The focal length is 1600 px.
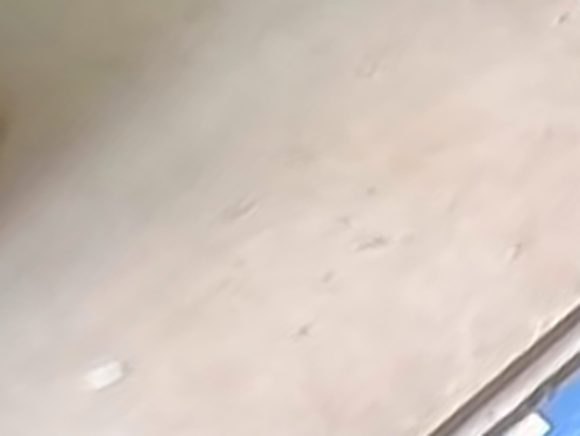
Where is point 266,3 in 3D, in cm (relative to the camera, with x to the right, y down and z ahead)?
(-2.0, -18.7, 139.4)

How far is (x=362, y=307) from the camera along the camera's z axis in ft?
3.954

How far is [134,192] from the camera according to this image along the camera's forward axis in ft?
4.229

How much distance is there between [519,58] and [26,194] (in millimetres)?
410

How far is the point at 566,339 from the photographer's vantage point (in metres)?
1.155

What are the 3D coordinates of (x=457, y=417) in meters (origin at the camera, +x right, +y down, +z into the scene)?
(0.119, 0.141, 1.127)

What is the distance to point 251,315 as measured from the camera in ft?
3.995

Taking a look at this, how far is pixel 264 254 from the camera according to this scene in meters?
1.245

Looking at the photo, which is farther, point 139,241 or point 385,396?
point 139,241

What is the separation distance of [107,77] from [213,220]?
182 mm

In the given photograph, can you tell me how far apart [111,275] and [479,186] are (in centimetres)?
29.2

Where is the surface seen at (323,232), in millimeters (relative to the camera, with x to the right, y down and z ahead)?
(27, 12, 1246)

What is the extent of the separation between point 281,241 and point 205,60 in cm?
20.3

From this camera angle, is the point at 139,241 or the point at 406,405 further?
the point at 139,241

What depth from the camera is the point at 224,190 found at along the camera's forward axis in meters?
1.287

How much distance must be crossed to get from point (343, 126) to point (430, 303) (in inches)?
7.26

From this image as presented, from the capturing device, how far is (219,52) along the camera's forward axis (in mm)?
1368

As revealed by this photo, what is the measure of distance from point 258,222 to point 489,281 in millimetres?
195

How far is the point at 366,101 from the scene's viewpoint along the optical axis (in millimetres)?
1309

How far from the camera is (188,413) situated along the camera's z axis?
1177 mm
